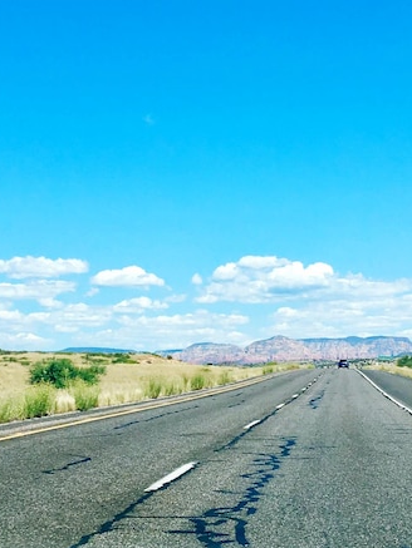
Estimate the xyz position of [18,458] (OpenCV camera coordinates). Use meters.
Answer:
(-2.68, 2.65, 10.45)

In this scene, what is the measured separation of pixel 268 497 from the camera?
302 inches

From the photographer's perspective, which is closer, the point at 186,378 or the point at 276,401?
the point at 276,401

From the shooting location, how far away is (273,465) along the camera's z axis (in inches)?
389

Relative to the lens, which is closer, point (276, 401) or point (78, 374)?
point (276, 401)

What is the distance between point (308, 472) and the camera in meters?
9.32

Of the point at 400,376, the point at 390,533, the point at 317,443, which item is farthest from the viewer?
the point at 400,376

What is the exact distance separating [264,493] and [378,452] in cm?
415

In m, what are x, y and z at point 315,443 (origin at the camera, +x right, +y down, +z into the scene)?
(1.95, 3.01, 12.67)

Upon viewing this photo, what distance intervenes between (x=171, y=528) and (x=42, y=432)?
8730mm

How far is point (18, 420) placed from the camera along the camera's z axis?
1799 cm

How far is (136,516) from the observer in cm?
675

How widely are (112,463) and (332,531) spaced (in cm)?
469

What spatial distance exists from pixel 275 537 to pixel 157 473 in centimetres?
357

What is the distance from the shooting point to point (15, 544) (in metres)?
5.71

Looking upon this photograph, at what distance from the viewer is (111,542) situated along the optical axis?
5783 mm

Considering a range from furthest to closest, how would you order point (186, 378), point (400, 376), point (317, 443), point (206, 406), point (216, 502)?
point (400, 376), point (186, 378), point (206, 406), point (317, 443), point (216, 502)

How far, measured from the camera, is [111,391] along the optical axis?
31.2 metres

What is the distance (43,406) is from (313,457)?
1136 centimetres

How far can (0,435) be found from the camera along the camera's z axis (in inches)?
532

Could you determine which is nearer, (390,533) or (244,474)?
(390,533)

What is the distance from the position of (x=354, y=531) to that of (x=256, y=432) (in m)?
8.69

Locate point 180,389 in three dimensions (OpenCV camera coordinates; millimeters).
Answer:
(-1257, 5711, 35565)
